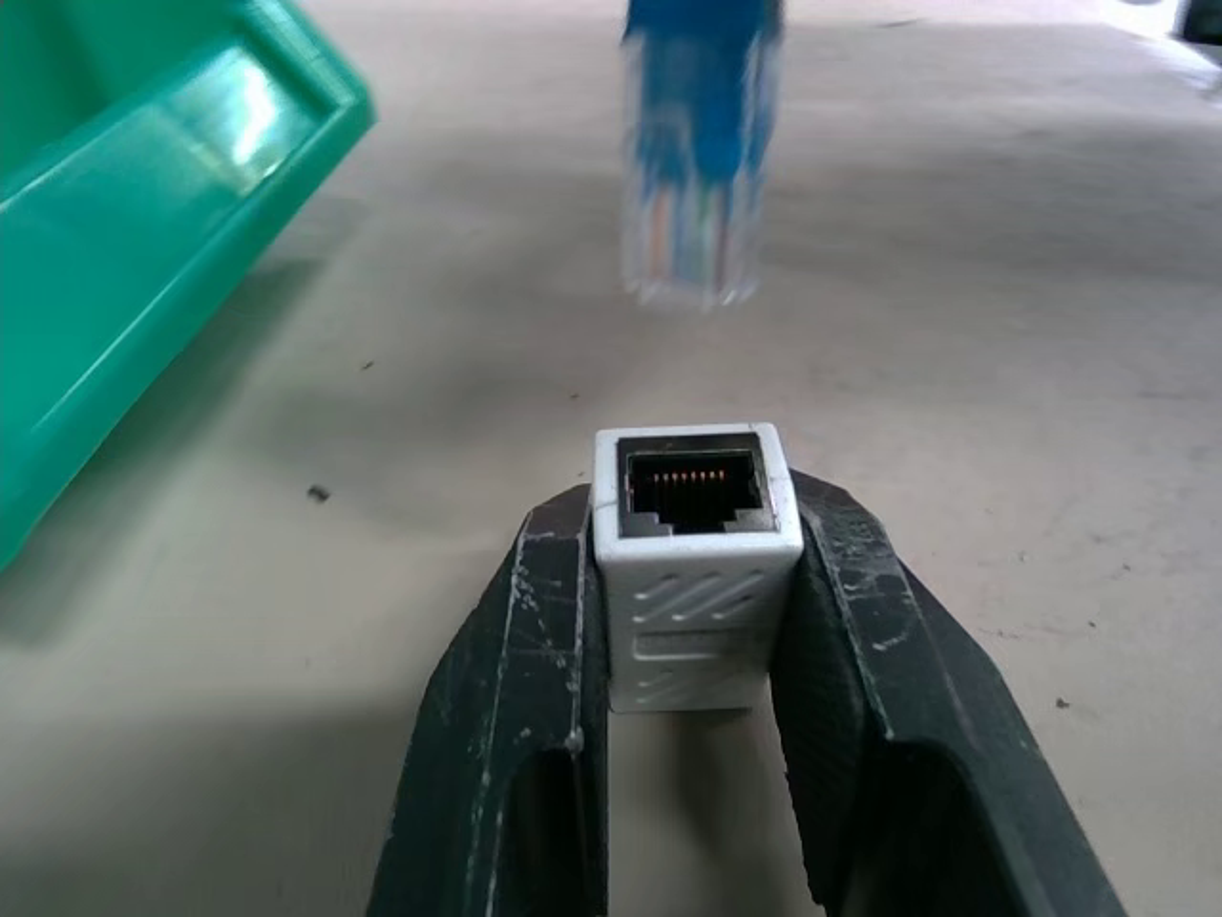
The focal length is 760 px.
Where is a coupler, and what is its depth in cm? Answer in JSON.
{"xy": [692, 554], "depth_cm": 7.5}
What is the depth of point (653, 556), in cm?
7.5
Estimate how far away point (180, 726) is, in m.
0.092
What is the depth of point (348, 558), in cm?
10.9
